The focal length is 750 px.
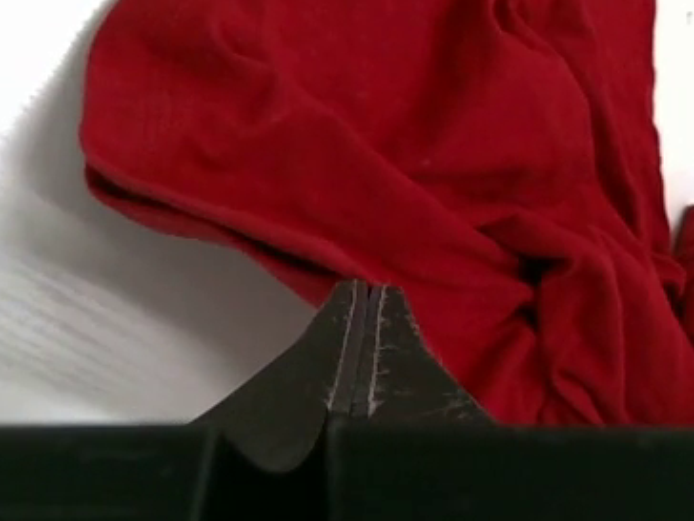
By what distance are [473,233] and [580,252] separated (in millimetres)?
56

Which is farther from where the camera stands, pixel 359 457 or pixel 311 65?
pixel 311 65

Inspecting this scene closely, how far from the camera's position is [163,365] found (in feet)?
0.81

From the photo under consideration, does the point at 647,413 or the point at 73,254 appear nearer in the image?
the point at 73,254

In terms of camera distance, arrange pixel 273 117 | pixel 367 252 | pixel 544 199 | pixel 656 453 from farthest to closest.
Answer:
pixel 544 199 → pixel 367 252 → pixel 273 117 → pixel 656 453

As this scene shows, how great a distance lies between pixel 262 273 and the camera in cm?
27.0

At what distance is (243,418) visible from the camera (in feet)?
0.27

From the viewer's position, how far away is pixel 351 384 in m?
0.09

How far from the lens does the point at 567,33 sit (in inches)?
14.01

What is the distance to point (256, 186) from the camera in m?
0.25

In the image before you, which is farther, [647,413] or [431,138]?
[647,413]

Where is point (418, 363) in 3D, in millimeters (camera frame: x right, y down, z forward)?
(10, 14, 101)

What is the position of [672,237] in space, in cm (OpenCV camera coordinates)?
(20.6, -1.4, 46.1)

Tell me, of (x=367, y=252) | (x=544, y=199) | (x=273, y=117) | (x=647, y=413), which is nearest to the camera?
(x=273, y=117)

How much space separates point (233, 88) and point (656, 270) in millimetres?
283

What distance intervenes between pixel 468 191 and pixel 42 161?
17.2cm

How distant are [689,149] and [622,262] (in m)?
0.16

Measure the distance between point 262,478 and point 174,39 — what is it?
206 mm

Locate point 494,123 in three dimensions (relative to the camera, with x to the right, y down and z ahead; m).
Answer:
(0.063, -0.058, 0.312)

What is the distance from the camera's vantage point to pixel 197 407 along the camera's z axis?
25.7 cm

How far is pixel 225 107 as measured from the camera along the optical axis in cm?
23.9

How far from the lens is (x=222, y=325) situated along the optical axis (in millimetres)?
261

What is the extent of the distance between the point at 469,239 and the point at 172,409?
0.14m
